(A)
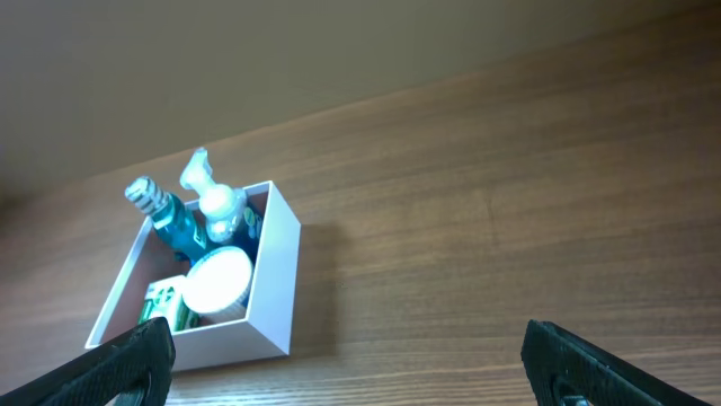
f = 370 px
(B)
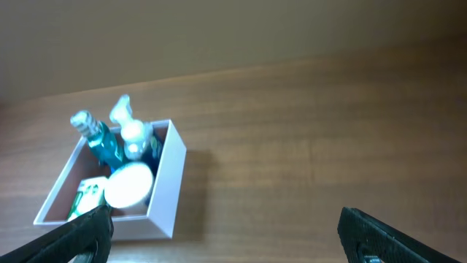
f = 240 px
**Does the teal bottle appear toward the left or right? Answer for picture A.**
Left.

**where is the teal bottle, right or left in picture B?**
Left.

